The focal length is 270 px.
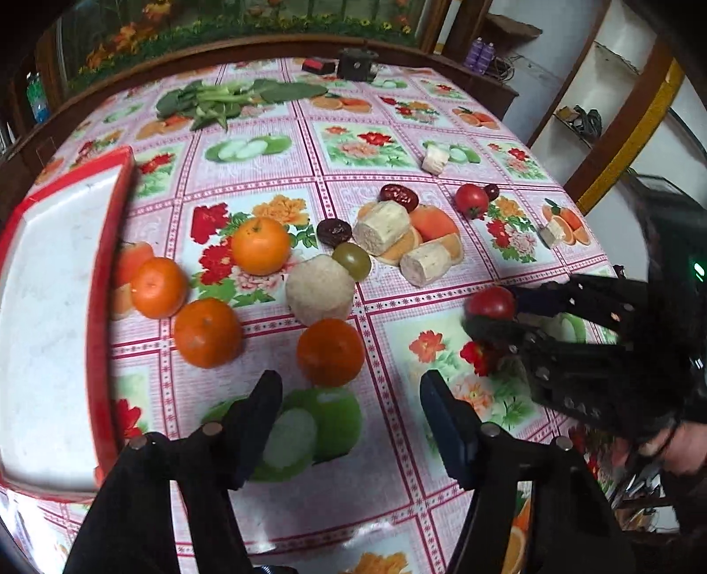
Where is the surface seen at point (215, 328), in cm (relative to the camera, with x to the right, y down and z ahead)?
(-6.3, 1.1, 11.6)

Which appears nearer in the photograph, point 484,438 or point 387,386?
point 484,438

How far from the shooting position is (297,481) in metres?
0.115

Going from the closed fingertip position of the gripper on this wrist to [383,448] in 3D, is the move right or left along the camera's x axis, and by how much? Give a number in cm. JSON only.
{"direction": "right", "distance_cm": 1.8}

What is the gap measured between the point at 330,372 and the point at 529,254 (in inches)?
8.98

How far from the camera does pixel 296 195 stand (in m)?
0.199

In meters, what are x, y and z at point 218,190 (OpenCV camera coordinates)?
(-0.107, -0.093, 0.190)

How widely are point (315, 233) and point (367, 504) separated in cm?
17.4

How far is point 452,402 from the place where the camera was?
8.7 centimetres

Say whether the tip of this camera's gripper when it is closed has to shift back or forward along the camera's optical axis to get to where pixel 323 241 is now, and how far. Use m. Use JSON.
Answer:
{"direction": "forward", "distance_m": 0.043}

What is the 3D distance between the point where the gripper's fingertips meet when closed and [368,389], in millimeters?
21

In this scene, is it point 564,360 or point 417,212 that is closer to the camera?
point 564,360

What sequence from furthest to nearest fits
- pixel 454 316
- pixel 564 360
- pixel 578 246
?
pixel 578 246 > pixel 454 316 > pixel 564 360

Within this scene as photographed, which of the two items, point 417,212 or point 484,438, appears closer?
point 484,438

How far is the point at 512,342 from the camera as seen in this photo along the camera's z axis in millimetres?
134

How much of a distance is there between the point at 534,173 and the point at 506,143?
74 mm

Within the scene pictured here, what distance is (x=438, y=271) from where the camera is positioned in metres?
0.167

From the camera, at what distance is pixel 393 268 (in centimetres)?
18.5

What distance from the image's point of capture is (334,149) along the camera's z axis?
23.8 centimetres

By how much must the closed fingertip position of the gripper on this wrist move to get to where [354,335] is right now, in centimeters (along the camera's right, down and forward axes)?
(0.2, -1.9, 0.0)

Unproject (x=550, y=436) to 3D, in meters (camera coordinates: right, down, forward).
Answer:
(0.150, 0.099, 0.143)

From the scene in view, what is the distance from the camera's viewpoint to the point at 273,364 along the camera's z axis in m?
0.141

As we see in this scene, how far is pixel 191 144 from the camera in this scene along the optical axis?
21.8cm

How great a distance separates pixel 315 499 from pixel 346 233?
0.154 meters

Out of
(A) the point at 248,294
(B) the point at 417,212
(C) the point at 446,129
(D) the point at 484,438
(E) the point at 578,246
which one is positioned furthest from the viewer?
(C) the point at 446,129

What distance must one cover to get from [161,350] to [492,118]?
0.578 m

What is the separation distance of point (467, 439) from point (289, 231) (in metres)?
0.166
